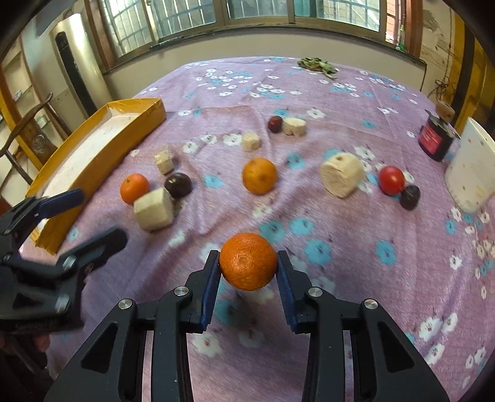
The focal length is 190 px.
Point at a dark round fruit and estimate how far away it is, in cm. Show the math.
Location: (178, 183)
Opposite edges: (171, 174), (186, 195)
Apparent size = √((186 − 171)² + (195 − 174)²) = 26 px
True size ≈ 2.5 cm
Distance = focal length × true size ÷ apparent size = 190 × 2.5 ÷ 26 = 18.3 cm
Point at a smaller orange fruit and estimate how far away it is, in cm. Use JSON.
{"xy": [135, 186], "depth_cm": 16.9}
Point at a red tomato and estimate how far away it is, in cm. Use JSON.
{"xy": [390, 176], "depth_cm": 14.2}
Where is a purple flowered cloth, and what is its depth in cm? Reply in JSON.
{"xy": [353, 117], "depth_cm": 23.5}
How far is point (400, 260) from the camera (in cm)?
11.7
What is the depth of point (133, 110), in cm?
31.8
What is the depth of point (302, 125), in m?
0.20
